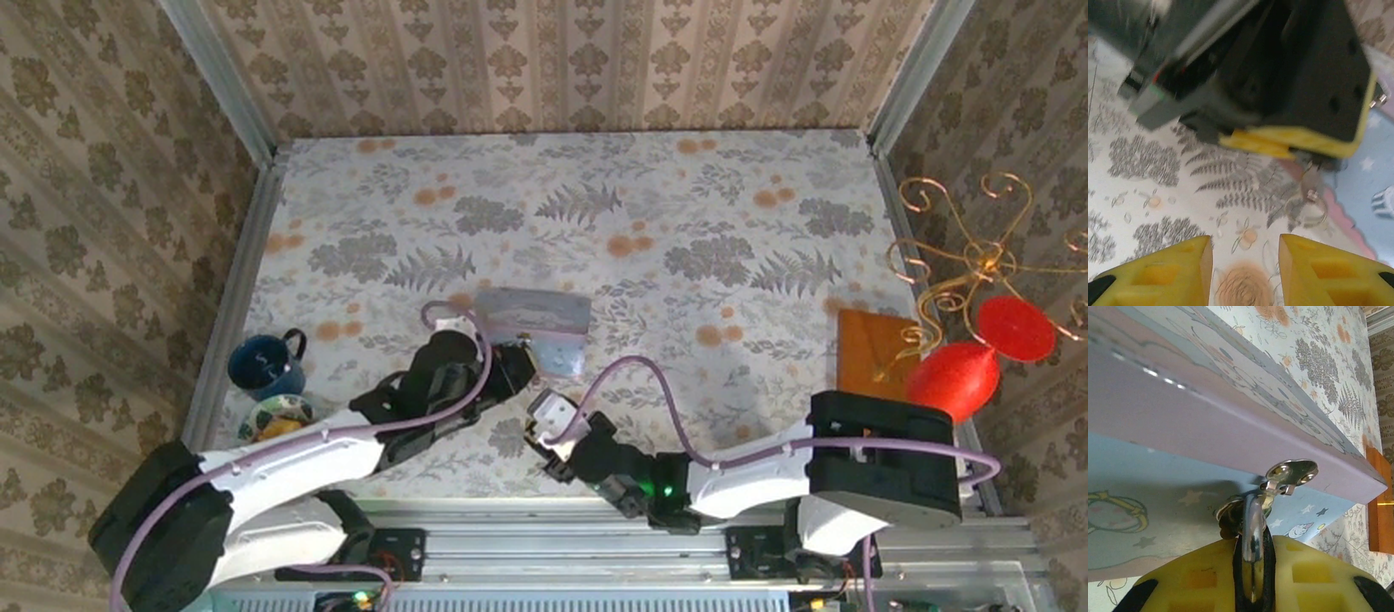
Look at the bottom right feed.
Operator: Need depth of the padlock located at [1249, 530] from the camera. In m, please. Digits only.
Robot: 0.068
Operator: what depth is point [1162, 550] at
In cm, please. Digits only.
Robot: 9.4
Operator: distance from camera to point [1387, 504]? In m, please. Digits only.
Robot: 0.525
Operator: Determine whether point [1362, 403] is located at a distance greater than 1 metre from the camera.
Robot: no
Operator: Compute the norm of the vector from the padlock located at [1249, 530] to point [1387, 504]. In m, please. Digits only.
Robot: 0.562
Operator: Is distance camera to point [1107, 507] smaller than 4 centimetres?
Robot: no
